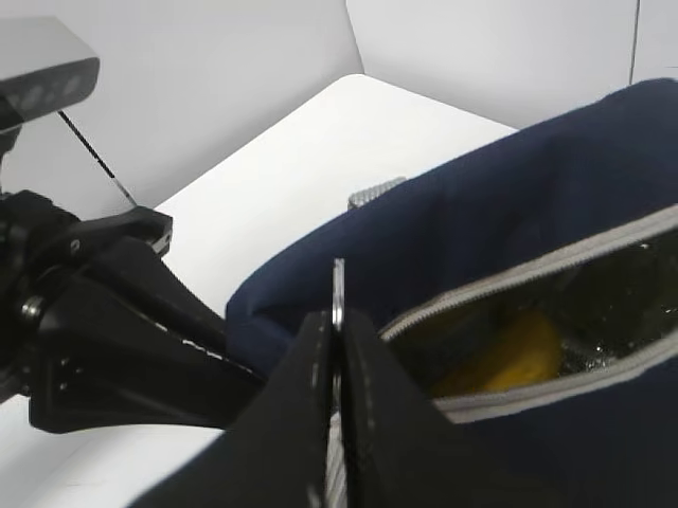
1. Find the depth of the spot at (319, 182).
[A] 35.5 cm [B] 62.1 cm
[B]
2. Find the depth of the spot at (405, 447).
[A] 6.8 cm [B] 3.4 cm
[A]
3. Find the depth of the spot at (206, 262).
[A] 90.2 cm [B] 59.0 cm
[B]
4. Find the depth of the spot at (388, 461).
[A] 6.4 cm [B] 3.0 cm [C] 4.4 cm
[A]
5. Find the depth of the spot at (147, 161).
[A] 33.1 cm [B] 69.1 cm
[B]
